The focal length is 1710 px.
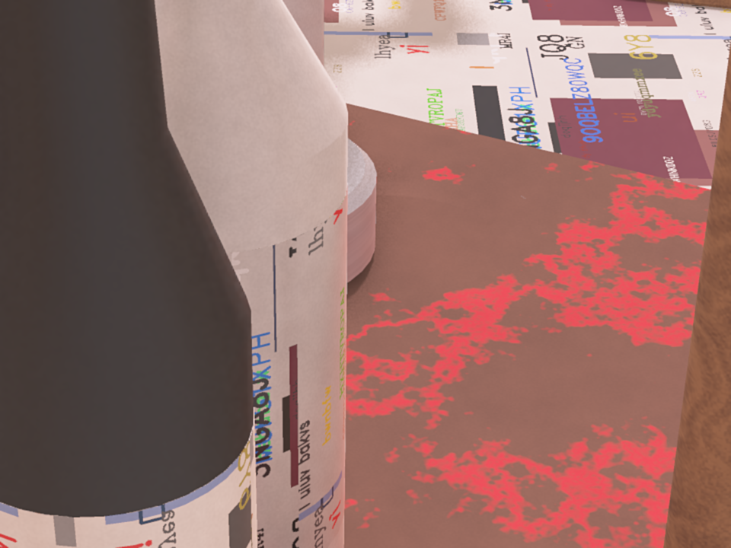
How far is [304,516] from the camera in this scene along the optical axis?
44.1cm

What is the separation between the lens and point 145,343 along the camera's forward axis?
29.8 cm

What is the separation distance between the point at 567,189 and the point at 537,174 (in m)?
0.02

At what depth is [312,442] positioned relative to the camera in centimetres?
43.2

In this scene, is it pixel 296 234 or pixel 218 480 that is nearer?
pixel 218 480

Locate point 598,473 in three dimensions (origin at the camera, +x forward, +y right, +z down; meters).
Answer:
(0.510, 0.070, 0.060)

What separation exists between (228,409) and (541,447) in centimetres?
22.1

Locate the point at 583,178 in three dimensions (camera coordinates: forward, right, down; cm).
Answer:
(67.2, 8.6, -3.8)

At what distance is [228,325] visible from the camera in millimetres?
312

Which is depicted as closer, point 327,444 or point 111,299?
point 111,299

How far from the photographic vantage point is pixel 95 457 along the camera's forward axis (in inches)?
11.91

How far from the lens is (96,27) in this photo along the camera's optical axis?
278 mm

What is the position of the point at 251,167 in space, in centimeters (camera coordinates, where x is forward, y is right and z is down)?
(38.2, -2.5, -2.4)

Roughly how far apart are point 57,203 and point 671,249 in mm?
373

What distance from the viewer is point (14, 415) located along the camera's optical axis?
300 millimetres

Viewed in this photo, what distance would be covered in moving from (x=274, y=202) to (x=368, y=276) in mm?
219

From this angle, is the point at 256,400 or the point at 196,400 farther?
the point at 256,400

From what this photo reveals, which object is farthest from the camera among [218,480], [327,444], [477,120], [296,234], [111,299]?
[477,120]

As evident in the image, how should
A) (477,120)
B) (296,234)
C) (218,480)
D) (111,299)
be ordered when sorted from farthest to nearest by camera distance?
(477,120) > (296,234) > (218,480) > (111,299)

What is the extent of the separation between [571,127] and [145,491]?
1.421ft

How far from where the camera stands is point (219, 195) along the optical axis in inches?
15.04

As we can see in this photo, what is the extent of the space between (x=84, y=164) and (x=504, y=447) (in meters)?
0.26

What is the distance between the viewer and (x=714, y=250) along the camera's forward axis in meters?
0.35
